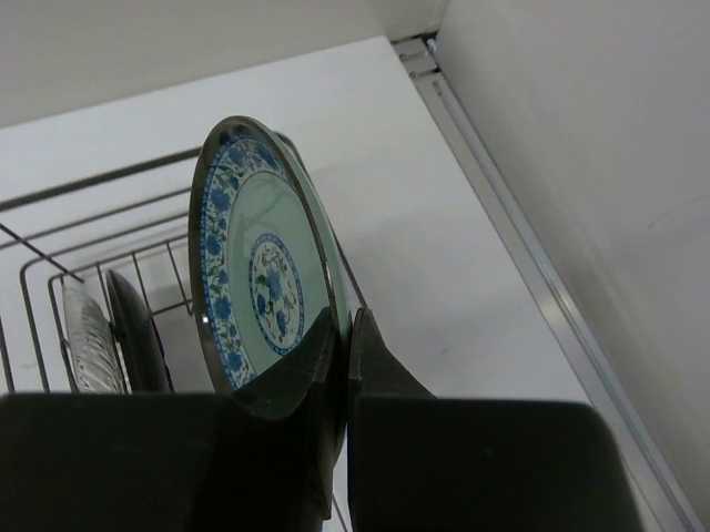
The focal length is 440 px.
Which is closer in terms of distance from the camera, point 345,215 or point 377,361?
point 377,361

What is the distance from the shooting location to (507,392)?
16.31 inches

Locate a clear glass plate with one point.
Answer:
(88, 338)

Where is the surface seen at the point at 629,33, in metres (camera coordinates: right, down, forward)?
(0.211, -0.183, 0.344)

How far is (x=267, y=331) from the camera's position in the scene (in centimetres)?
20.5

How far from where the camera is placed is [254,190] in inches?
7.66

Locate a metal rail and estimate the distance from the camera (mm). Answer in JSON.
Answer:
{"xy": [521, 245], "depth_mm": 491}

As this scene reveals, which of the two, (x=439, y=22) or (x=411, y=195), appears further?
(x=439, y=22)

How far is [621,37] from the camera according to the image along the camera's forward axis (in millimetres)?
351

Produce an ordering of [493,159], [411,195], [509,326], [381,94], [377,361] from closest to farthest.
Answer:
[377,361] → [509,326] → [411,195] → [381,94] → [493,159]

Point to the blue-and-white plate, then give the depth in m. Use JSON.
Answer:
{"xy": [261, 267], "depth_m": 0.204}

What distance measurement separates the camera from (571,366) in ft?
1.419

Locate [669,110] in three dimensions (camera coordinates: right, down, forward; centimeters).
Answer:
(23.9, -12.0, 33.8)

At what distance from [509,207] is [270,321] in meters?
0.381

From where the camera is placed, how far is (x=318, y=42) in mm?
504

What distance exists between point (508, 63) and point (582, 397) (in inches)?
14.21

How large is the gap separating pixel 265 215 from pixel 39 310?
0.316m

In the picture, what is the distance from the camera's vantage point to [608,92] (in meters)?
0.380

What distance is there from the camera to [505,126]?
0.519 m

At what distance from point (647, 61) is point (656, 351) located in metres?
0.273
